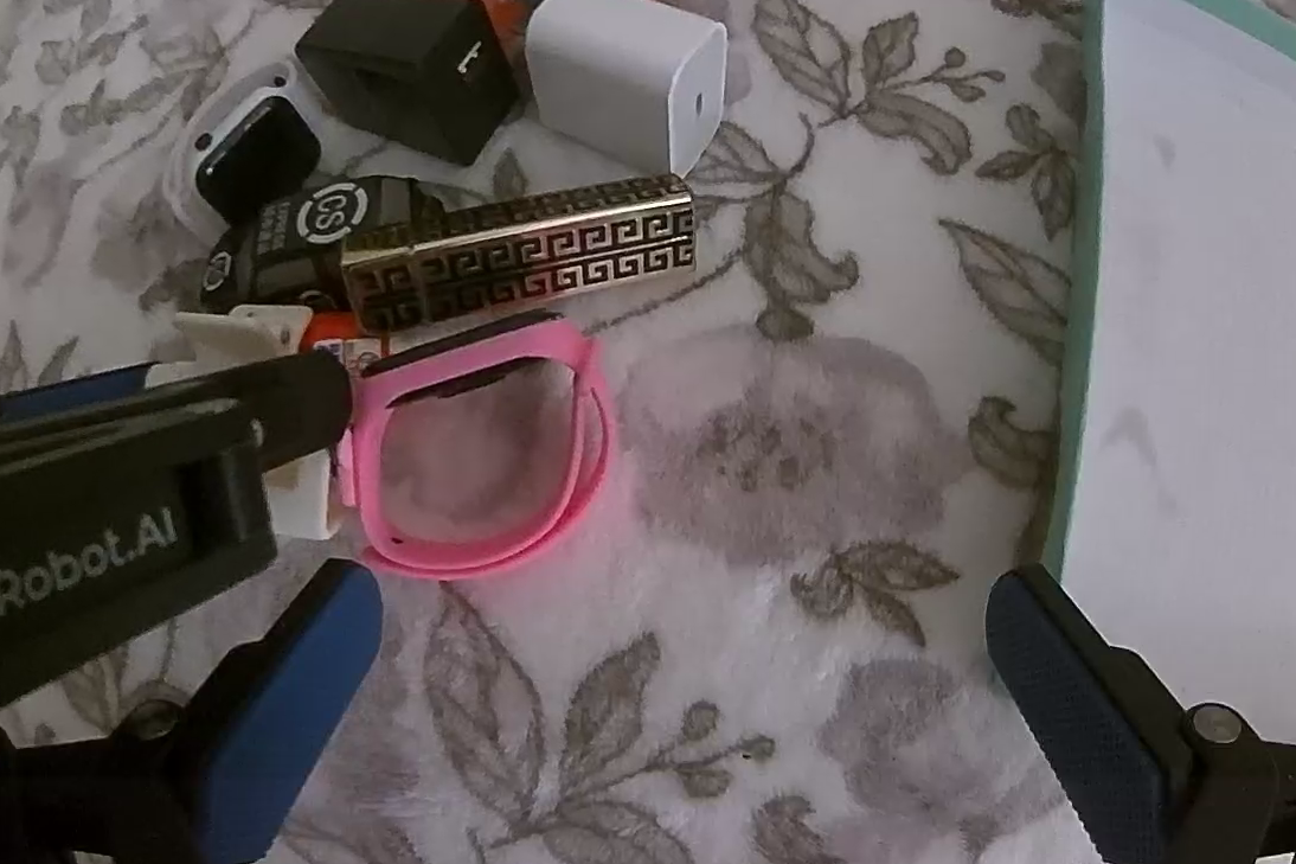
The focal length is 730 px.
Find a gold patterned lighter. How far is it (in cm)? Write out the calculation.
Pixel: (549, 247)
Edge pixels: (346, 287), (694, 216)
Span in the image = √((694 − 346)² + (287 − 216)²) = 355 px
True span ≈ 7.9 cm
Depth = focal length × true span / span in the image = 730 × 7.9 / 355 = 16.2 cm
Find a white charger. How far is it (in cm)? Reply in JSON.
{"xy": [628, 75], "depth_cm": 15.6}
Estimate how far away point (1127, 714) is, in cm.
6.5
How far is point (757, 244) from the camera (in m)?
0.18
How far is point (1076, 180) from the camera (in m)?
0.18
